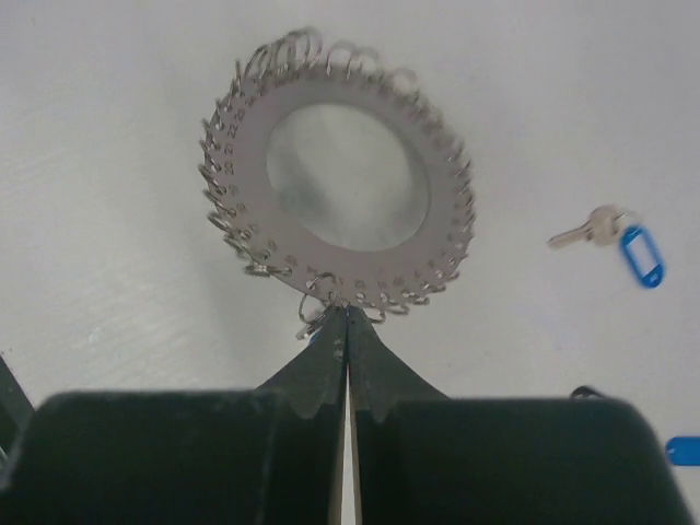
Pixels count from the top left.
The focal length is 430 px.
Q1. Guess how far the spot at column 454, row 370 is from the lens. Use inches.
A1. 10.9

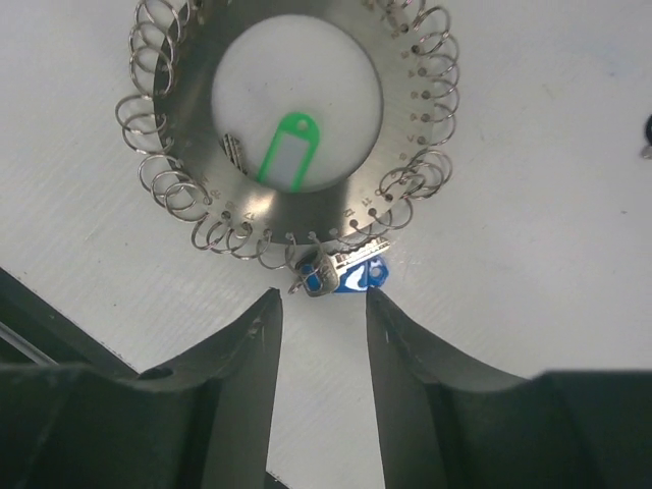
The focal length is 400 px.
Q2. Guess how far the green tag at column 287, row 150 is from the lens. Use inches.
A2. 8.0

